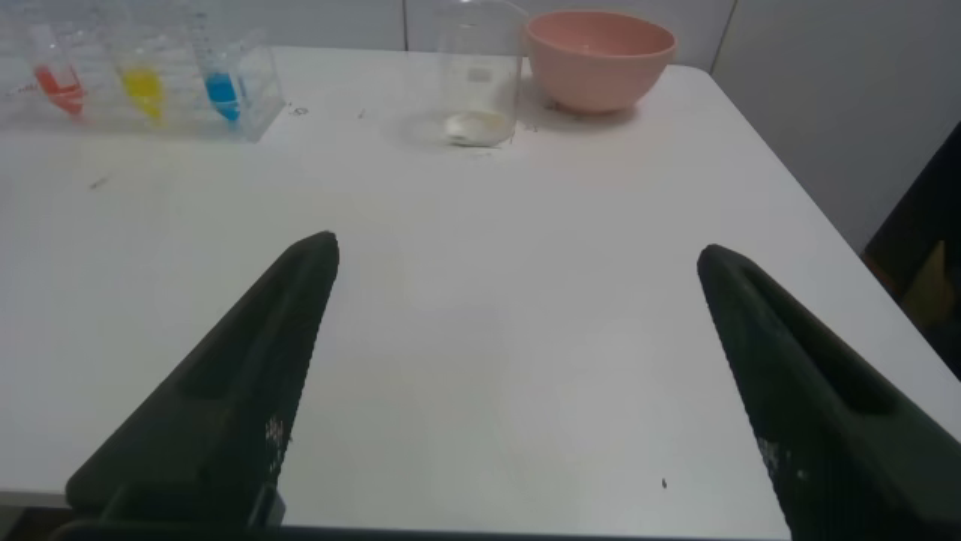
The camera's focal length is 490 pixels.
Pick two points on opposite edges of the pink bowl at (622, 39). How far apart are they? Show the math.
Actual span ≈ 12.7 cm
Edges: (530, 62), (668, 62)
Span in pixels = 668 - 530 = 138 px
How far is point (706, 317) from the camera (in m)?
0.299
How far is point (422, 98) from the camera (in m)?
0.522
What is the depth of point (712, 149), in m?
0.459
